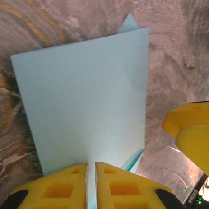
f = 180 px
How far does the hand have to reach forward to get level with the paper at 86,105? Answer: 1.3 cm
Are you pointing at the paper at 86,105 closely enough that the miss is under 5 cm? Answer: yes
